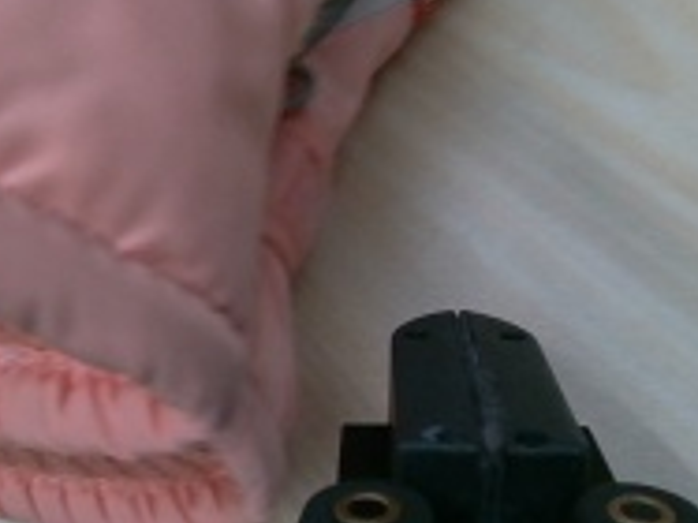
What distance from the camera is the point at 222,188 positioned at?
0.087m

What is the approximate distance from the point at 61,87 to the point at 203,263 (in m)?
0.022

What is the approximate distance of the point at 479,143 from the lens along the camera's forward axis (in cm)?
15.4

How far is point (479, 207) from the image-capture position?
148 mm

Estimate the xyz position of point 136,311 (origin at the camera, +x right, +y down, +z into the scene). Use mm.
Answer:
(-22, 5, 84)

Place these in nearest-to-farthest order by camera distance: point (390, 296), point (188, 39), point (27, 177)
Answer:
1. point (27, 177)
2. point (188, 39)
3. point (390, 296)

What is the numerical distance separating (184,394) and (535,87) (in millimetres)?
101

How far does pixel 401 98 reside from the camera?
160 millimetres

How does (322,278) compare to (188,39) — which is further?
(322,278)

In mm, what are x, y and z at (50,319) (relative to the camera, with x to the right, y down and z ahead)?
(-30, 6, 83)

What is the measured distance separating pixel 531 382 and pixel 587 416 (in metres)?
0.050

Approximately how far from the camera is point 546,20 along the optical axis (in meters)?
0.164

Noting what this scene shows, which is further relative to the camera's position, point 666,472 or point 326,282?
point 326,282

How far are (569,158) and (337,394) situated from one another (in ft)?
0.200

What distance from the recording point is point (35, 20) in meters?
0.087

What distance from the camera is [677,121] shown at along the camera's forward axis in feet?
0.495

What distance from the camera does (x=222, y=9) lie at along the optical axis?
0.094 meters

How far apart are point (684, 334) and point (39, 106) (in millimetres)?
104

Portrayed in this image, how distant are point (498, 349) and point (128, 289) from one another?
0.041 m

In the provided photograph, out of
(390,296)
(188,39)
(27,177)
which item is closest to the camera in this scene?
(27,177)

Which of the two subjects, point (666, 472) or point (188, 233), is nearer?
point (188, 233)

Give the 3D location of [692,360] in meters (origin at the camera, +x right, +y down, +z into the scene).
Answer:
(0.057, 0.016, 0.131)

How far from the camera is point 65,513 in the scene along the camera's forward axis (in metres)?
0.128
